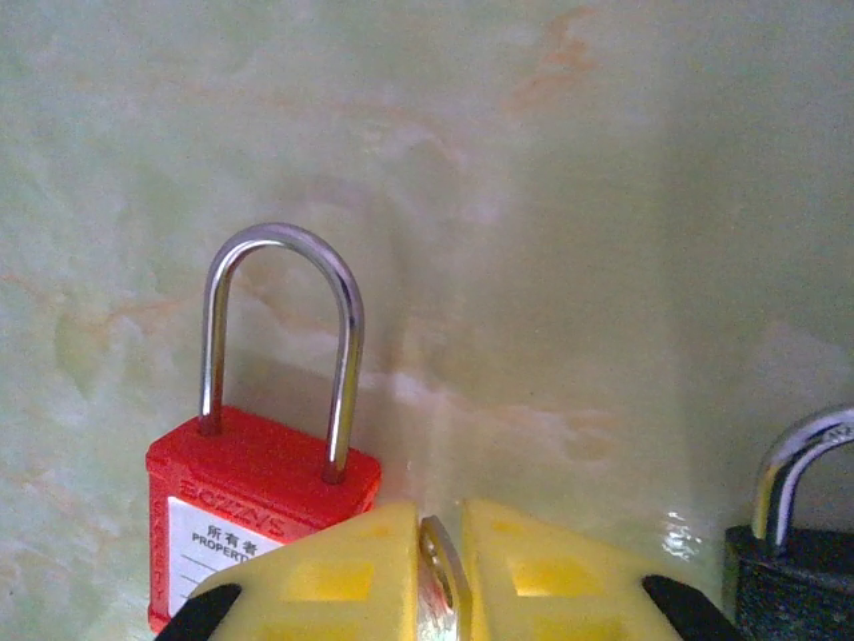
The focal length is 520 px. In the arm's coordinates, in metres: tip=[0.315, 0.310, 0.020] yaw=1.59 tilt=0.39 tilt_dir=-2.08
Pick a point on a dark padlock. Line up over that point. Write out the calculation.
Dark padlock: at (798, 569)
Where the gripper would land: (450, 507)
Offset right in the picture ≈ 0.053 m
Offset up in the picture ≈ 0.007 m, ignoring height (the point only appears below the landing spot because of the viewpoint)
Picture right, in the arm's axes = (cos(yaw), sin(yaw)) = (cos(1.59), sin(1.59)) = (-0.019, 1.000)
Picture up, in the arm's axes = (-sin(yaw), cos(yaw)) = (-1.000, -0.019)
Move = offset right · picture right + offset up · picture up = 0.053 · (-0.019, 1.000) + 0.007 · (-1.000, -0.019) = (-0.008, 0.053) m
Target = tip + move = (0.315, 0.310) + (-0.008, 0.053) = (0.307, 0.363) m
Length of the move = √((-0.008)² + 0.053²) = 0.054 m
Lined up before the move (within 0.02 m)? 0.054 ≥ 0.02, so no
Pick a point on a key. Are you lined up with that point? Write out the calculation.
Key: at (439, 569)
Where the gripper would land: (450, 507)
Offset right in the picture ≈ 0.000 m
Offset up in the picture ≈ -0.010 m
Picture right, in the arm's axes = (cos(yaw), sin(yaw)) = (cos(1.59), sin(1.59)) = (-0.019, 1.000)
Picture up, in the arm's axes = (-sin(yaw), cos(yaw)) = (-1.000, -0.019)
Move = offset right · picture right + offset up · picture up = 0.000 · (-0.019, 1.000) + (-0.010) · (-1.000, -0.019) = (0.010, 0.000) m
Target = tip + move = (0.315, 0.310) + (0.010, 0.000) = (0.325, 0.310) m
Length of the move = √(0.010² + 0.000²) = 0.010 m
Lined up (within 0.02 m)? 0.010 < 0.02, so yes
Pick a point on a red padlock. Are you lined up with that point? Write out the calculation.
Red padlock: at (259, 493)
Where the gripper would land: (450, 507)
Offset right in the picture ≈ -0.027 m
Offset up in the picture ≈ 0.010 m
Picture right, in the arm's axes = (cos(yaw), sin(yaw)) = (cos(1.59), sin(1.59)) = (-0.019, 1.000)
Picture up, in the arm's axes = (-sin(yaw), cos(yaw)) = (-1.000, -0.019)
Move = offset right · picture right + offset up · picture up = -0.027 · (-0.019, 1.000) + 0.010 · (-1.000, -0.019) = (-0.009, -0.027) m
Target = tip + move = (0.315, 0.310) + (-0.009, -0.027) = (0.306, 0.283) m
Length of the move = √((-0.009)² + (-0.027)²) = 0.028 m
Lined up (within 0.02 m)? 0.028 ≥ 0.02, so no
